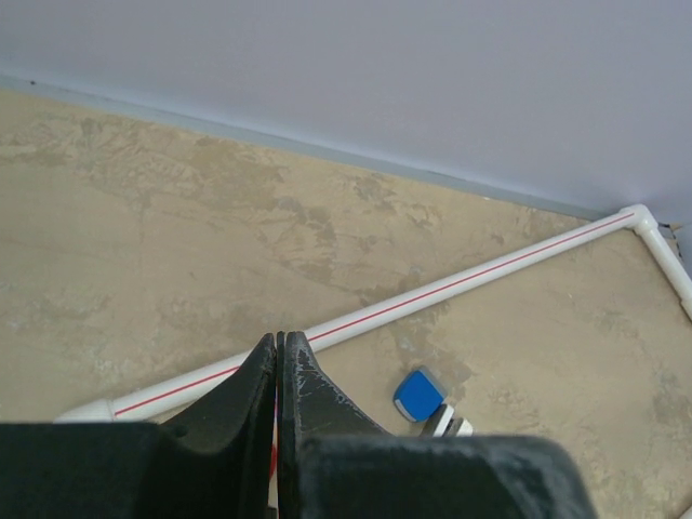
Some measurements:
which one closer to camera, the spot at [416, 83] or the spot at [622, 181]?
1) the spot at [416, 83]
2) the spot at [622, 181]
1
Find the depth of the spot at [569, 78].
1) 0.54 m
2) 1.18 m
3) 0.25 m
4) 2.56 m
1
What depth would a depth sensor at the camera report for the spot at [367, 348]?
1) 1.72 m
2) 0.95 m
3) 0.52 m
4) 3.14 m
3
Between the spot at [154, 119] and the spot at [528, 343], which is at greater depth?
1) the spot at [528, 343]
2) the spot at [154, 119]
1
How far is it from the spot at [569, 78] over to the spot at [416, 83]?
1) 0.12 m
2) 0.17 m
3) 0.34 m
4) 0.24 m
2
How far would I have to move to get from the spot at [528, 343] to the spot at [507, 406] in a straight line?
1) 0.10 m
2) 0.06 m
1
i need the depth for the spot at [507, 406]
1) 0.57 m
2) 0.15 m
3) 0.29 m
1
